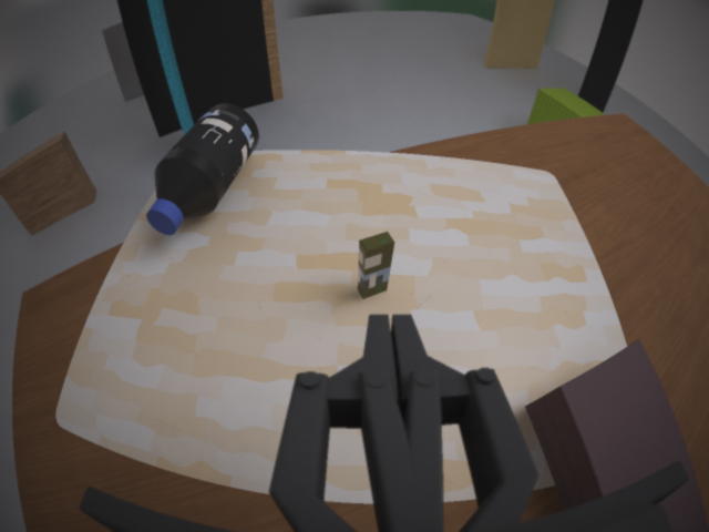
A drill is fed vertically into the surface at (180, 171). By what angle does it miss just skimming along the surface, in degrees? 48°
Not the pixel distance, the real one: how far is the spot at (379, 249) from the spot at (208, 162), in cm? 16.6 cm
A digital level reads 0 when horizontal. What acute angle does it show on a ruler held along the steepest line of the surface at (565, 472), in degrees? 90°
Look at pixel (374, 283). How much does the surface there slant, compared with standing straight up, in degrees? 0°
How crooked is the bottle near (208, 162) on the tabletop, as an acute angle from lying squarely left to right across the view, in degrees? 80°
